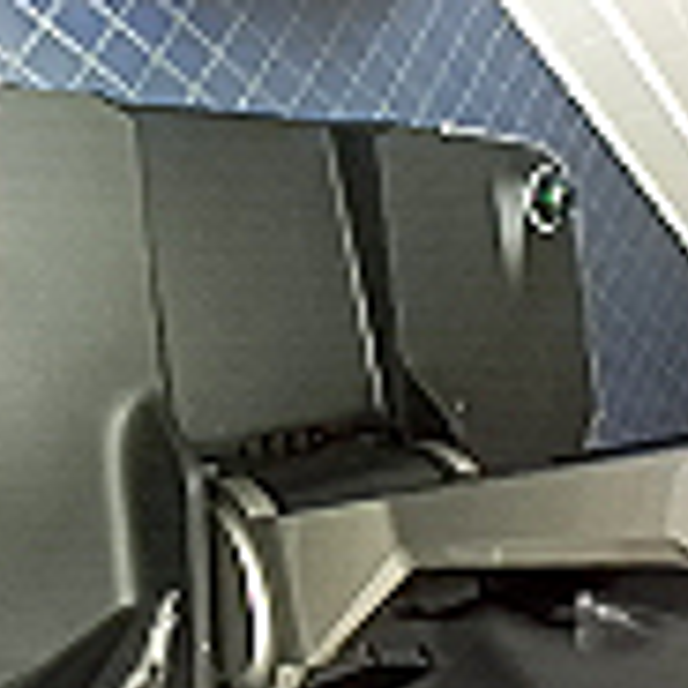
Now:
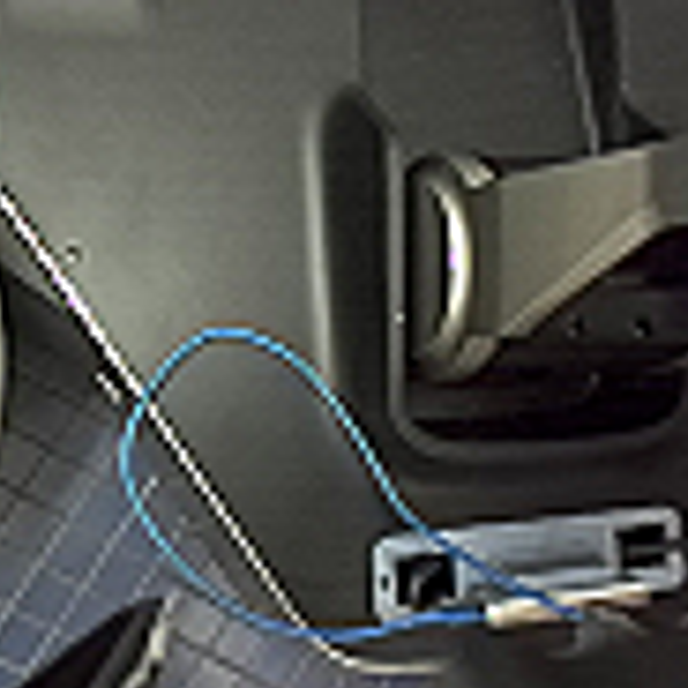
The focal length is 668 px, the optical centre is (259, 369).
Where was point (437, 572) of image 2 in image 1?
out of view
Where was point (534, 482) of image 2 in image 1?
out of view
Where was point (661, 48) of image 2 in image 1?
[431, 310]
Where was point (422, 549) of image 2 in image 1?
out of view
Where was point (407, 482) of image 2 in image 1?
out of view
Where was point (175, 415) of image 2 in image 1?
out of view
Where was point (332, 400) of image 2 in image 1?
out of view
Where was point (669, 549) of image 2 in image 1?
out of view
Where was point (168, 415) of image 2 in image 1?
out of view
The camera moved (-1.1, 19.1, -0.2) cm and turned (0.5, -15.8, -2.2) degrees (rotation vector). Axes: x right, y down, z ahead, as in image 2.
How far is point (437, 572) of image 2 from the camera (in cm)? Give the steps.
In image 1: out of view, so can't triangulate
Estimated depth ~ 40.0 cm
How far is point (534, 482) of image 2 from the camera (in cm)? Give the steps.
In image 1: out of view, so can't triangulate
Estimated depth ~ 42.1 cm
